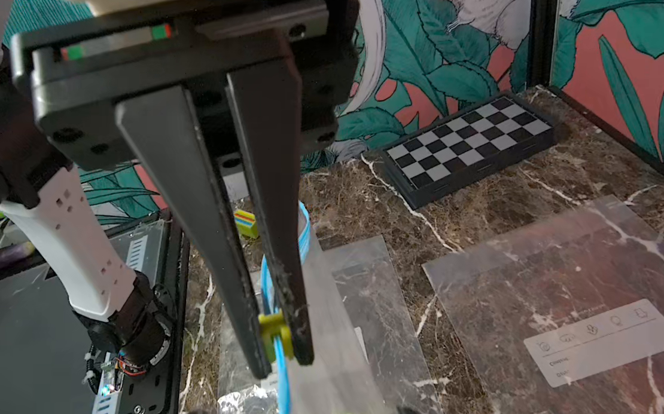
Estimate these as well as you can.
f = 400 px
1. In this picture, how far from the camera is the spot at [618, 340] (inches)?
The depth is 18.0 in.
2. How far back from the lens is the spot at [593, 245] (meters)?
Around 0.537 m.
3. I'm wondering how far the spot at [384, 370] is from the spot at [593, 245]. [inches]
~11.8 in
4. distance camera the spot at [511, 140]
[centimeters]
64.4 cm, roughly.
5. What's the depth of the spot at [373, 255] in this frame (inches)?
It's roughly 23.9 in from the lens.
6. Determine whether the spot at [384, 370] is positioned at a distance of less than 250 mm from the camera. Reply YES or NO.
NO
